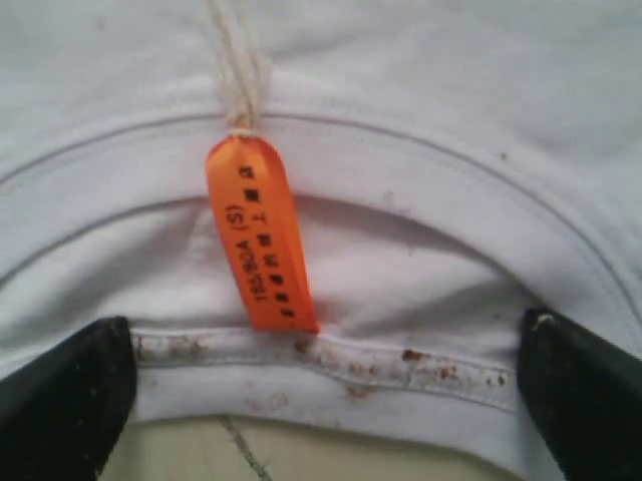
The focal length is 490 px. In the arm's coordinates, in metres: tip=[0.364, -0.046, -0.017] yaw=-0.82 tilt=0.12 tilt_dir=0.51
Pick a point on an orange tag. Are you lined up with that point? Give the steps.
Orange tag: at (262, 239)
Spot straight below the gripper: (325, 344)
Error right in the image ≈ -0.014 m
Error up in the image ≈ 0.031 m
Image right, in the arm's axes = (cos(yaw), sin(yaw)) = (cos(-0.82), sin(-0.82)) = (0.682, -0.731)
Image up, in the arm's axes = (-sin(yaw), cos(yaw)) = (0.731, 0.682)
Move = error right * image right + error up * image up = -0.014 * (0.682, -0.731) + 0.031 * (0.731, 0.682) = (0.013, 0.031) m
Goal = tip + move = (0.364, -0.046) + (0.013, 0.031) = (0.377, -0.015) m
Length of the move = sqrt(0.013^2 + 0.031^2) = 0.034 m
Lined up (within 0.02 m)? 0.034 >= 0.02, so no
